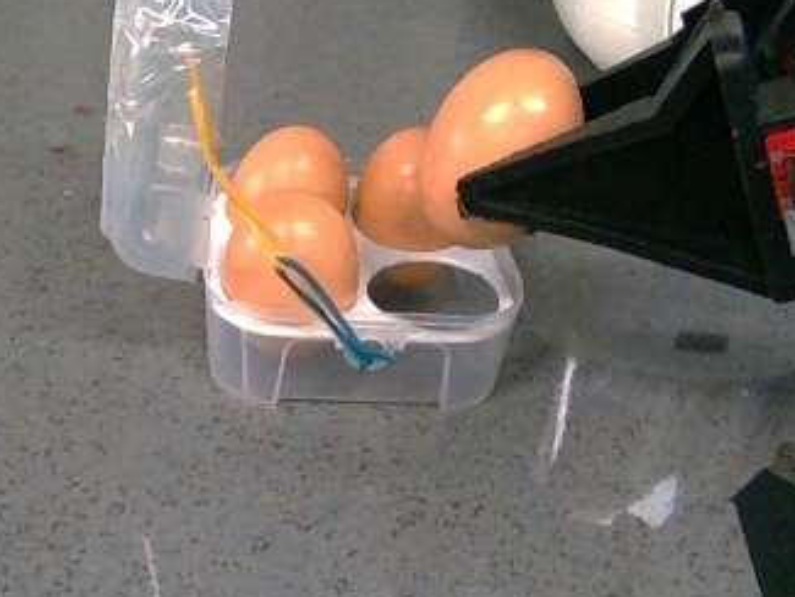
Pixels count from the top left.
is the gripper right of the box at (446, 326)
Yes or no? no
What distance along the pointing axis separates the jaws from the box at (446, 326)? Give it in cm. 16.5
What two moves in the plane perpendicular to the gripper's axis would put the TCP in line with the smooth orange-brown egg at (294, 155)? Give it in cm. 0.4 to the right and 5.8 down
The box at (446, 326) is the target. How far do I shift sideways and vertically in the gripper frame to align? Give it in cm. 4.7 to the right and 8.8 down
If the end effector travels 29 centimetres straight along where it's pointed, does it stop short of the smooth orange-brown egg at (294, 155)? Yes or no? no
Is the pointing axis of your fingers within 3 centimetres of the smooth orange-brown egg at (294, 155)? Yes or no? no
